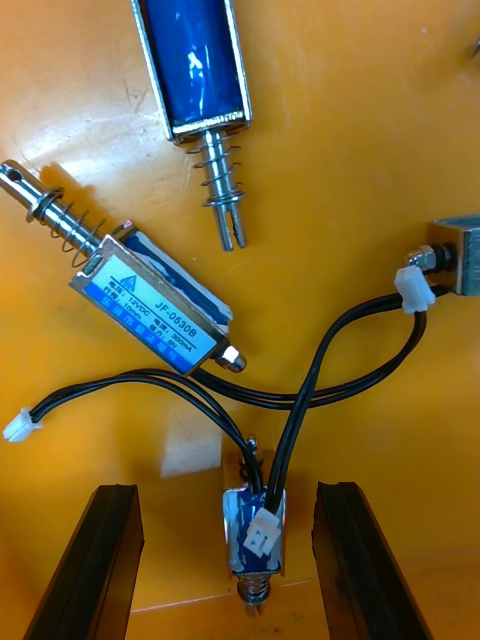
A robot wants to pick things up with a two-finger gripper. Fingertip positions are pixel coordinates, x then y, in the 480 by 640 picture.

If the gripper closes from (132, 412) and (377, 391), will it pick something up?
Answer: No

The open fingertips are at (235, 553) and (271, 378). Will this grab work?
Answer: No

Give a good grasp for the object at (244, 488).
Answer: [[179, 488], [324, 481]]

